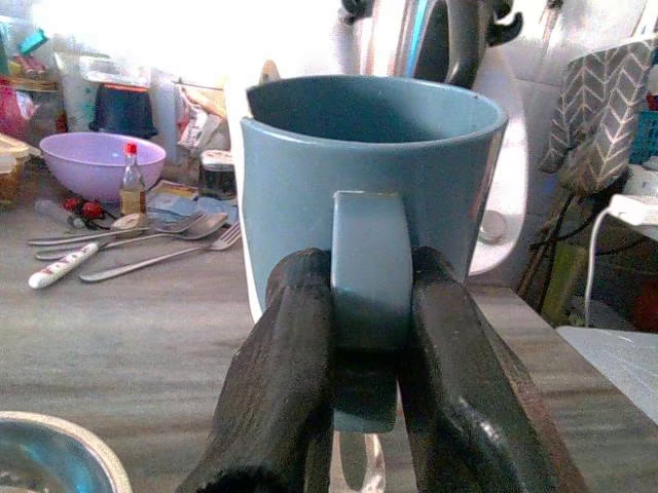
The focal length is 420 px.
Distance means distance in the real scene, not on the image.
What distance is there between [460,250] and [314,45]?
1.501 ft

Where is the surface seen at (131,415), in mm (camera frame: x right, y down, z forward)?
(-105, 96, 221)

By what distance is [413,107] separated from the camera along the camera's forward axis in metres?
0.155

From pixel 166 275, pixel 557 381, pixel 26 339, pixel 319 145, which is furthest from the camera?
pixel 166 275

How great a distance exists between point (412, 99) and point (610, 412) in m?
0.284

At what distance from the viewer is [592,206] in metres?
0.591

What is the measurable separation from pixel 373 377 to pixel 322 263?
0.081 ft

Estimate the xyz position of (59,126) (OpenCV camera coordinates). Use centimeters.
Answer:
(-37.6, -15.5, 58.1)

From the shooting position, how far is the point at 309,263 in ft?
0.281

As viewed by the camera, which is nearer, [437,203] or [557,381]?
[437,203]

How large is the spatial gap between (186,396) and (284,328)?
0.672ft

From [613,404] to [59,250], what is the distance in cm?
47.6

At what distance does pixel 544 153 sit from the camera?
64.9 centimetres

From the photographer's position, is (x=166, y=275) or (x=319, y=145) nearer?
(x=319, y=145)

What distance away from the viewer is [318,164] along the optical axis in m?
0.087

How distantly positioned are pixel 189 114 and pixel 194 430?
478 millimetres

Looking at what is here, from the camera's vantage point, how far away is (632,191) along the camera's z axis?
0.532 meters

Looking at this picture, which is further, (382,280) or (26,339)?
(26,339)

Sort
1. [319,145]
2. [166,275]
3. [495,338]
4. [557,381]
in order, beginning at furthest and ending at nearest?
[166,275] > [557,381] > [319,145] > [495,338]

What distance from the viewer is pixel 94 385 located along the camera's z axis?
9.33 inches

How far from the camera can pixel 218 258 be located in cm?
41.3

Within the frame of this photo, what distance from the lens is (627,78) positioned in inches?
20.85

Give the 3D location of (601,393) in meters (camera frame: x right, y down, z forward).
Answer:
(0.211, 0.120, 0.313)
